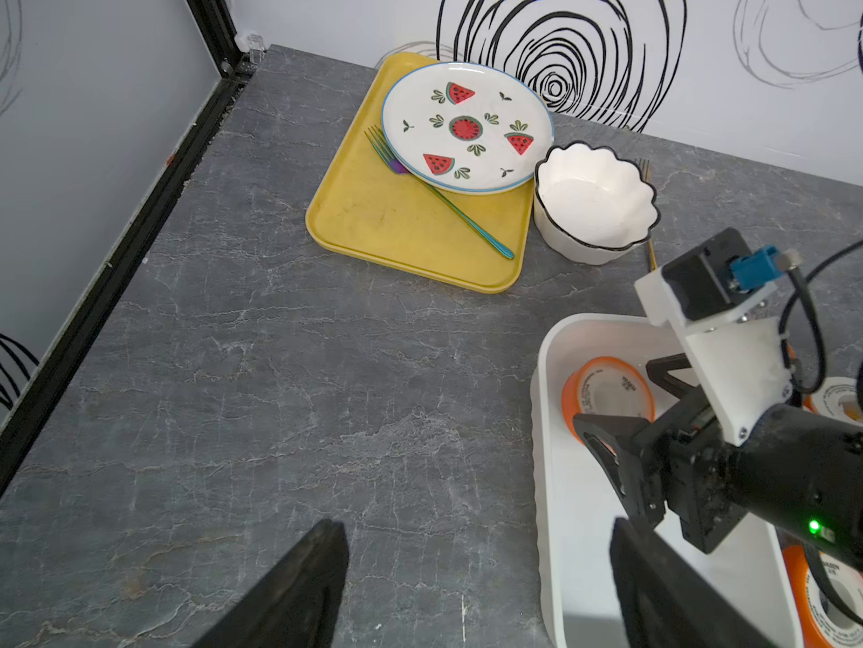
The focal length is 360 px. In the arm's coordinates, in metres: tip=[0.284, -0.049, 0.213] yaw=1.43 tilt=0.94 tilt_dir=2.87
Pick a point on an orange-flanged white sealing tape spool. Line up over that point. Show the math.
Orange-flanged white sealing tape spool: at (605, 387)
Going straight down, the gripper lands at: (433, 522)
Offset right in the picture ≈ 0.136 m
Offset up in the picture ≈ 0.093 m
Picture right, in the arm's axes = (cos(yaw), sin(yaw)) = (cos(1.43), sin(1.43)) = (0.140, 0.990)
Picture up, in the arm's axes = (-sin(yaw), cos(yaw)) = (-0.990, 0.140)
Move = offset right × picture right + offset up × picture up = 0.136 × (0.140, 0.990) + 0.093 × (-0.990, 0.140) = (-0.073, 0.148) m
Goal = tip + move = (0.284, -0.049) + (-0.073, 0.148) = (0.211, 0.099) m
Length of the move = √((-0.073)² + 0.148²) = 0.165 m
Lined up before the move (within 0.02 m)? 0.165 ≥ 0.02, so no
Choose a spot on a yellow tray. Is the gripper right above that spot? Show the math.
Yellow tray: at (375, 217)
Going straight down, the gripper lands at: (433, 522)
Offset right in the picture ≈ -0.075 m
Offset up in the picture ≈ 0.270 m
Picture right, in the arm's axes = (cos(yaw), sin(yaw)) = (cos(1.43), sin(1.43)) = (0.140, 0.990)
Picture up, in the arm's axes = (-sin(yaw), cos(yaw)) = (-0.990, 0.140)
Move = offset right × picture right + offset up × picture up = -0.075 × (0.140, 0.990) + 0.270 × (-0.990, 0.140) = (-0.278, -0.036) m
Goal = tip + move = (0.284, -0.049) + (-0.278, -0.036) = (0.006, -0.085) m
Length of the move = √((-0.278)² + (-0.036)²) = 0.280 m
Lined up (within 0.02 m)? 0.280 ≥ 0.02, so no
